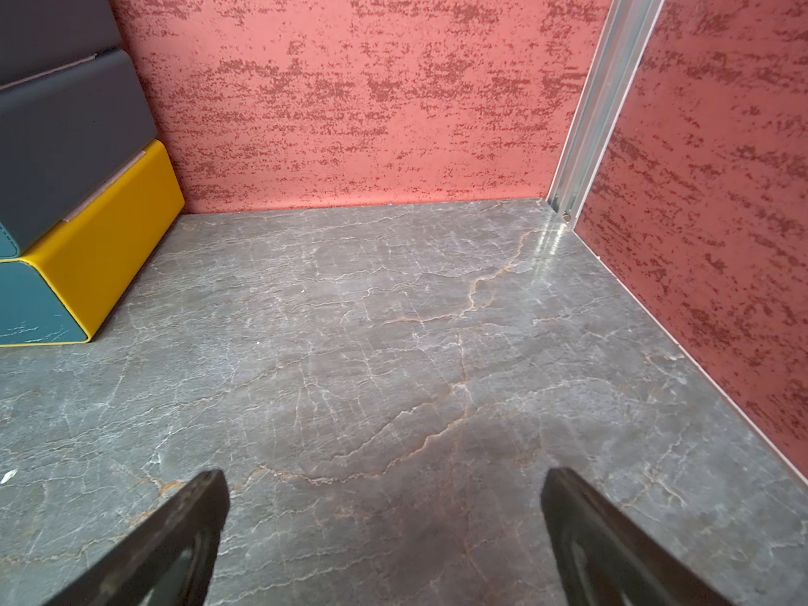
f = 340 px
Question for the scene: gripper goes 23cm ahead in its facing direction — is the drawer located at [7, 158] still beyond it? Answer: no
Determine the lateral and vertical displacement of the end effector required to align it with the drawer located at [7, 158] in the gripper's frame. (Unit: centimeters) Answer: 22.0 to the left; 6.7 up
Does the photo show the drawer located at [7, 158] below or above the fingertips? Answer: above
